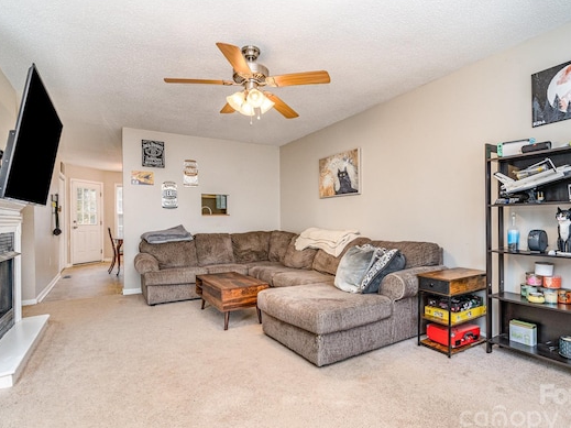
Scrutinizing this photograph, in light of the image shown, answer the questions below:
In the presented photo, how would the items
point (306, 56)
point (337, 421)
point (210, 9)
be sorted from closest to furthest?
point (337, 421), point (210, 9), point (306, 56)

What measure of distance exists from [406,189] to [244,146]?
3.21 metres

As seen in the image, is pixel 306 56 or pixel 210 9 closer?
pixel 210 9

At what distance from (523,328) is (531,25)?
2220mm

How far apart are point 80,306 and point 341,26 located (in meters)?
4.33

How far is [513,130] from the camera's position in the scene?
2.63 meters

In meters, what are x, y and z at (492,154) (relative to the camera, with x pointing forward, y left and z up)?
(2.80, -1.79, 0.51)

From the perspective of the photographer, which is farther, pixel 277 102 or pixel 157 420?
pixel 277 102

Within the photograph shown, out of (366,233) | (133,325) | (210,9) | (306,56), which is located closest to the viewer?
(210,9)

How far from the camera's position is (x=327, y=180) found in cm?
484

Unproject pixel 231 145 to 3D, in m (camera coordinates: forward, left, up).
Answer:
(5.78, 0.91, 1.17)

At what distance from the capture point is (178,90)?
3570 millimetres

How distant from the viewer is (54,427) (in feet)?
5.93

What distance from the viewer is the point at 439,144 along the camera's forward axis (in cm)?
320

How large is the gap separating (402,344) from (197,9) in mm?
2928

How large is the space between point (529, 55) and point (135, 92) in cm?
365

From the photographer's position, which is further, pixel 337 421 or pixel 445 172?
pixel 445 172

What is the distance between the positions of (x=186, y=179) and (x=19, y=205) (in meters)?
2.50

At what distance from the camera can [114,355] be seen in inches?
107

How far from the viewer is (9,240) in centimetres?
313

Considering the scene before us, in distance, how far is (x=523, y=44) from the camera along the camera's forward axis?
99.9 inches

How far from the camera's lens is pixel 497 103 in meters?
2.73

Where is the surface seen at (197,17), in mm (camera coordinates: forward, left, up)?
(2260, 581, 1312)
